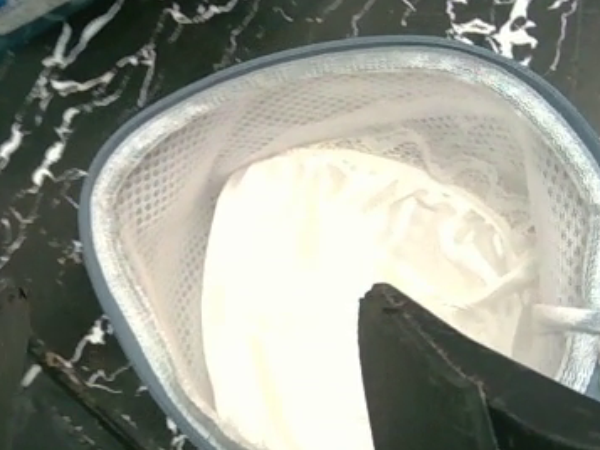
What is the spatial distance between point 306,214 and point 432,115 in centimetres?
6.8

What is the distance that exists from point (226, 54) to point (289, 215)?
15.0 cm

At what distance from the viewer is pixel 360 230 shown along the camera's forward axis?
12.17 inches

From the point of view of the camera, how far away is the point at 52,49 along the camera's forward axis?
0.455 m

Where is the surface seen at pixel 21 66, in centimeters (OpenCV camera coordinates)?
(-18.2, -10.3, 45.7)

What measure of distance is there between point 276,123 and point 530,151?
0.095 meters

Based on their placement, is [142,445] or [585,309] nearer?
[585,309]

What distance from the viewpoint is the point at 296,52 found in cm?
25.0

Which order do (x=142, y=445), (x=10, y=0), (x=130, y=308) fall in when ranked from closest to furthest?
(x=130, y=308) → (x=142, y=445) → (x=10, y=0)

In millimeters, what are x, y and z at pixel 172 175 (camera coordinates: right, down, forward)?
(-49, -19, 276)

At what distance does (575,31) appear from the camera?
376 millimetres

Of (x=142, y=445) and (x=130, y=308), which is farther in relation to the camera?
(x=142, y=445)

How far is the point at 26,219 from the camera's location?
0.421m

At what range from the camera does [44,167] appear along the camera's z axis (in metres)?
0.429

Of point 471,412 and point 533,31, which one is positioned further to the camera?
point 533,31

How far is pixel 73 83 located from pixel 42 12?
0.047 metres

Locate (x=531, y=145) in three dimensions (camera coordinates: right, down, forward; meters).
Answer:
(0.075, -0.026, 0.247)

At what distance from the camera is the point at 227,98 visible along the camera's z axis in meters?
0.259

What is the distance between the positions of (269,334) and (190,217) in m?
0.059

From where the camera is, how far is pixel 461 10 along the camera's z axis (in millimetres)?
394

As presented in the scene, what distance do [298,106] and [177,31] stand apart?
0.622 feet

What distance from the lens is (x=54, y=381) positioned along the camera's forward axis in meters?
0.388

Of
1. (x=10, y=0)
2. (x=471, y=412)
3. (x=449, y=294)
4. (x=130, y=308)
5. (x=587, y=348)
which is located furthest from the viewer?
(x=10, y=0)
